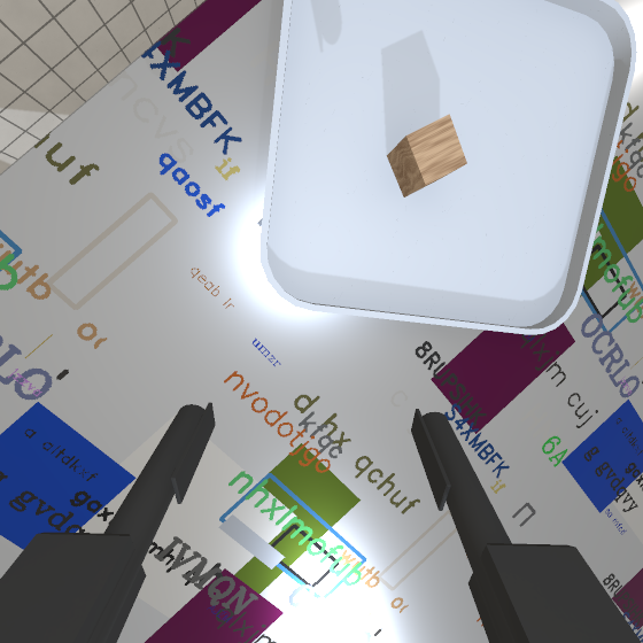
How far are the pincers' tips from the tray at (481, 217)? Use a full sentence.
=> Right now, the tray at (481, 217) is 18.9 centimeters from the gripper tips.
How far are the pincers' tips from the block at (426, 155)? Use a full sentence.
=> Right now, the block at (426, 155) is 15.7 centimeters from the gripper tips.
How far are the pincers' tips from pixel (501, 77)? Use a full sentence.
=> Right now, pixel (501, 77) is 25.2 centimeters from the gripper tips.
